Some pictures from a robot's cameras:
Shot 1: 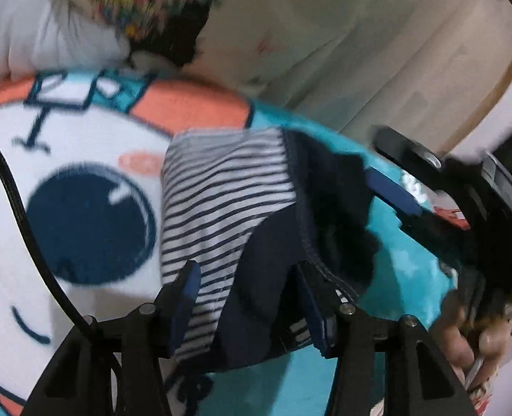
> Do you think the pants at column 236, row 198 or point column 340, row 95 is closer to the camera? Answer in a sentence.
Between the pants at column 236, row 198 and point column 340, row 95, the one closer to the camera is the pants at column 236, row 198.
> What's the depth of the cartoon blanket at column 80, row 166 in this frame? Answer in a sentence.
Measured from the camera, the cartoon blanket at column 80, row 166 is 13.2 centimeters away.
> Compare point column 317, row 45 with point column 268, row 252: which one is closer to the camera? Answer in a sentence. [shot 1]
In the comparison between point column 317, row 45 and point column 268, row 252, the closer to the camera is point column 268, row 252.
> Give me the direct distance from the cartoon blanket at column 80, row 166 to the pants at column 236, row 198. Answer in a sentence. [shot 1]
Measured point to point, the cartoon blanket at column 80, row 166 and the pants at column 236, row 198 are 13.0 centimeters apart.
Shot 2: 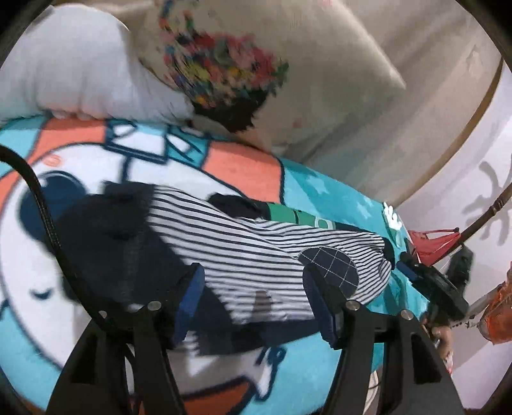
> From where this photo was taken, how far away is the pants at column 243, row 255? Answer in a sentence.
From where the picture was taken, the pants at column 243, row 255 are about 17.3 centimeters away.
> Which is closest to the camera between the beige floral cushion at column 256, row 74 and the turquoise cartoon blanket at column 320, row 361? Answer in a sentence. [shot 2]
Looking at the beige floral cushion at column 256, row 74 and the turquoise cartoon blanket at column 320, row 361, what sits nearer the lens is the turquoise cartoon blanket.
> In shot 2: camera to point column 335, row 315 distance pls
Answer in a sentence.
Measured from the camera, point column 335, row 315 is 7.1 centimeters away.
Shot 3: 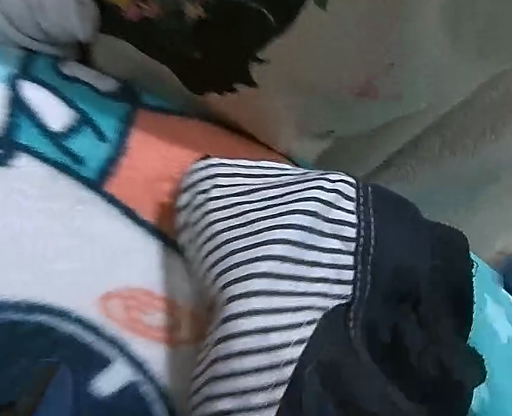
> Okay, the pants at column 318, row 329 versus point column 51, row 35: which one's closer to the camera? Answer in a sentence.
From the camera's viewpoint, the closer of the pants at column 318, row 329 and point column 51, row 35 is the pants at column 318, row 329.
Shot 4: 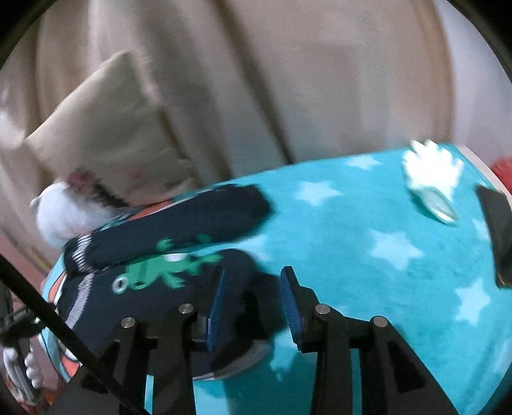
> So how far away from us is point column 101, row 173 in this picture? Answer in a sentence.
From the viewpoint of this photo, point column 101, row 173 is 25.6 centimeters away.
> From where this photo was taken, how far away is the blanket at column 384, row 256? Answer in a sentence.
The camera's distance to the blanket at column 384, row 256 comes out to 14.3 centimeters.
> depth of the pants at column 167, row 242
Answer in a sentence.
The estimated depth of the pants at column 167, row 242 from the camera is 22.5 centimeters.
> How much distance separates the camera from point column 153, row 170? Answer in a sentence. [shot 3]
The range from the camera to point column 153, row 170 is 25.0 centimeters.
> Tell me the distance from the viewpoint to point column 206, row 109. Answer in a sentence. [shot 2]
In camera coordinates, point column 206, row 109 has a depth of 24.7 centimeters.
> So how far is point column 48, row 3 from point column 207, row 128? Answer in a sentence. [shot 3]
The Euclidean distance from point column 48, row 3 to point column 207, row 128 measures 12.7 centimeters.
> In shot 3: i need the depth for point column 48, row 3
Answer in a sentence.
Point column 48, row 3 has a depth from the camera of 22.2 centimeters.
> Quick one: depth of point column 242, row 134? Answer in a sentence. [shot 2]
The range from the camera to point column 242, row 134 is 29.4 centimeters.
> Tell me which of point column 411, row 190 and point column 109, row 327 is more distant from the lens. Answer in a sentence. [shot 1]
As for point column 411, row 190 and point column 109, row 327, the farther away is point column 411, row 190.
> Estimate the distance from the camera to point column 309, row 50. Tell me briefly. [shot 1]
The depth of point column 309, row 50 is 22.2 centimeters.
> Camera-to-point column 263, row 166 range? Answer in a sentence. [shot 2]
Along the camera's viewing axis, point column 263, row 166 is 31.5 centimeters out.
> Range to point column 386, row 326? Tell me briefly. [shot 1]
The depth at point column 386, row 326 is 6.6 centimeters.
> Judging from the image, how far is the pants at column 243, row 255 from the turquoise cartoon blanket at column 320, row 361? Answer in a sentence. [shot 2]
A string stretched from the pants at column 243, row 255 to the turquoise cartoon blanket at column 320, row 361 would measure 14.7 centimeters.
